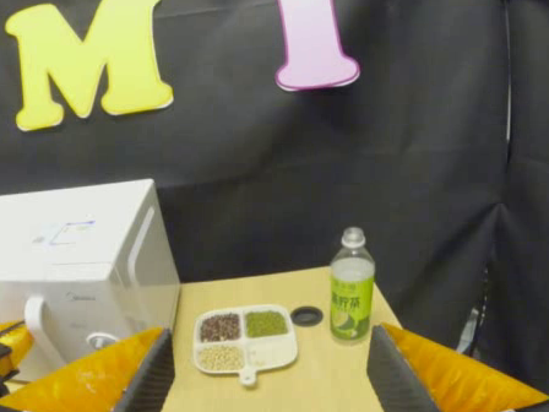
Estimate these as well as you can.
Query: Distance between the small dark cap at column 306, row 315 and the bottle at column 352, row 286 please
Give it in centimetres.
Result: Roughly 16.9 centimetres
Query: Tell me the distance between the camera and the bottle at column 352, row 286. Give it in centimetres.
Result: Roughly 51.6 centimetres
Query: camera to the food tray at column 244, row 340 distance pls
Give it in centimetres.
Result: Roughly 58.9 centimetres
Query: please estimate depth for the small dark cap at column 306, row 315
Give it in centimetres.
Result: Roughly 65.0 centimetres
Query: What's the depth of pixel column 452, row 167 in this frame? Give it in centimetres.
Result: Roughly 84.8 centimetres
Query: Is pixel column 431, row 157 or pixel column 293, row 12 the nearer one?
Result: Pixel column 293, row 12
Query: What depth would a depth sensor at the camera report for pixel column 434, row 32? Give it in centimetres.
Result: Roughly 72.2 centimetres
